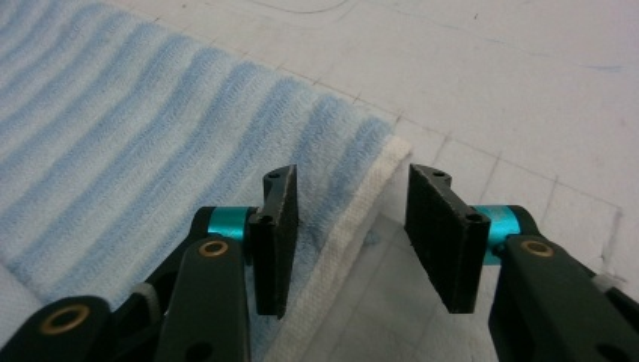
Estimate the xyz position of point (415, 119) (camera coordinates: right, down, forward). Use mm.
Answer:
(38, -24, 129)

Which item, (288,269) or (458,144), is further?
(458,144)

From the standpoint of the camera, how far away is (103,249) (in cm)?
11.2

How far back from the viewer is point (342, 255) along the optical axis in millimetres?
105

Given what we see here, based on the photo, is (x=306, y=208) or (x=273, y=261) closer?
(x=273, y=261)

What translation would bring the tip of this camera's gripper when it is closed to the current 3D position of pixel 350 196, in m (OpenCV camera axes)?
(0.002, -0.001, -0.004)

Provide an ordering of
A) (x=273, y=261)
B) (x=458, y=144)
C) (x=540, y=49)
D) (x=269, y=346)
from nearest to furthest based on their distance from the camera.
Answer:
(x=273, y=261) → (x=269, y=346) → (x=458, y=144) → (x=540, y=49)

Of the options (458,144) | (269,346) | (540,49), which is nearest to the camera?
(269,346)

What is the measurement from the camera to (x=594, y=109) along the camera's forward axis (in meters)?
0.13

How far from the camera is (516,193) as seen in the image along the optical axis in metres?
0.11

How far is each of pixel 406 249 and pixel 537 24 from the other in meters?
0.13

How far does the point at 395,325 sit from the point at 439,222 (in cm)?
3.8

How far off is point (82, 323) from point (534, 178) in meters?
0.13

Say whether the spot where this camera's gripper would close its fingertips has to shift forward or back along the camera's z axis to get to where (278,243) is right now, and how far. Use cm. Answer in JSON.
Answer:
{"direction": "back", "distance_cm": 4.1}

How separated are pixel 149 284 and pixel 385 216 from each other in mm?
73

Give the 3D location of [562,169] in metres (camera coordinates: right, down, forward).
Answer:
(0.086, -0.004, 0.115)

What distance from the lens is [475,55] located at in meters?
0.14

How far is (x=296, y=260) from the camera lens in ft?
0.34

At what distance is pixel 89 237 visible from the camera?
114mm

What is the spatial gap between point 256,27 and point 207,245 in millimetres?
129

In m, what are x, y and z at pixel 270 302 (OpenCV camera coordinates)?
(-0.011, 0.027, 0.074)

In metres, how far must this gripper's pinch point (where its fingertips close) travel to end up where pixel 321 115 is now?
0.03

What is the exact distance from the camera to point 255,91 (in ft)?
0.42

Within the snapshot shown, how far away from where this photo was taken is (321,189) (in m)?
0.11

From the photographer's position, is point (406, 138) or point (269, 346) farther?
point (406, 138)

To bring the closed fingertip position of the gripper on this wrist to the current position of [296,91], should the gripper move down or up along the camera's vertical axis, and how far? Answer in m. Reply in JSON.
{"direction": "up", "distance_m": 0.040}

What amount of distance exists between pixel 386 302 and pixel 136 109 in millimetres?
125
